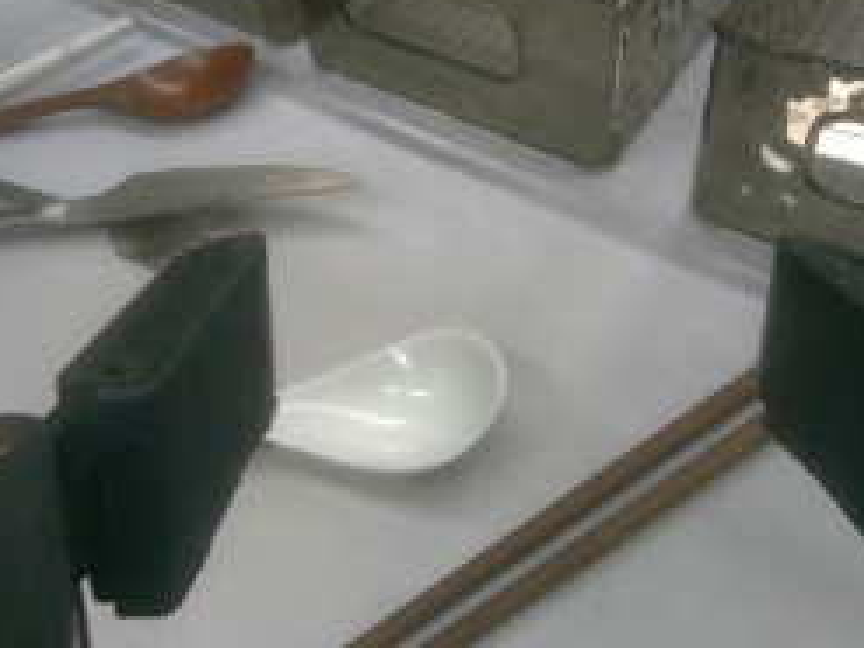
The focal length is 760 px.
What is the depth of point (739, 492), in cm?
20.4
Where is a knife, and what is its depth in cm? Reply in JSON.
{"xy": [152, 194], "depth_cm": 28.8}
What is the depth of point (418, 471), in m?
0.22
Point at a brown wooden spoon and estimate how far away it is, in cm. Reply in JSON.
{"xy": [183, 89], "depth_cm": 32.4}
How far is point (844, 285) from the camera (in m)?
0.08
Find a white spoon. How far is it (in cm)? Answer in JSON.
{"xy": [393, 411], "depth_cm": 23.2}
